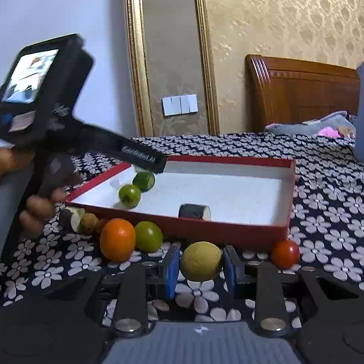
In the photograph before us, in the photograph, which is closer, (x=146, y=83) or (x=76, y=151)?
(x=76, y=151)

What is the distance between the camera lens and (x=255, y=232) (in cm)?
22.5

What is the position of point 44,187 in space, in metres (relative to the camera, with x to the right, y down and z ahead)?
(-0.116, 0.004, 0.186)

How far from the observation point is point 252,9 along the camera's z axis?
1.169m

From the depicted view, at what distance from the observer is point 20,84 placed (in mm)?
153

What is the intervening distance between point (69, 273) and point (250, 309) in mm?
178

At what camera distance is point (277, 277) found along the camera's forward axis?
0.079 m

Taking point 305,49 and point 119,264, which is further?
point 305,49

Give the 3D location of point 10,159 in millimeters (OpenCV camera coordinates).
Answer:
(-127, -18, 150)

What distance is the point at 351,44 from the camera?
1442 millimetres

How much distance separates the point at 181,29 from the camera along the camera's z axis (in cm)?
107.0

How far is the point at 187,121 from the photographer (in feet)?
3.986

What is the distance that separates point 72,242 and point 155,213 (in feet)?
0.397

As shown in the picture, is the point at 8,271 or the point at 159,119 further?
the point at 159,119

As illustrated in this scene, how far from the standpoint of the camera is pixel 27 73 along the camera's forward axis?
0.152 metres

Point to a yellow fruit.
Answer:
(201, 261)

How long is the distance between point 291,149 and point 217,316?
497 millimetres

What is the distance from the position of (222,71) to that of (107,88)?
60.8 cm
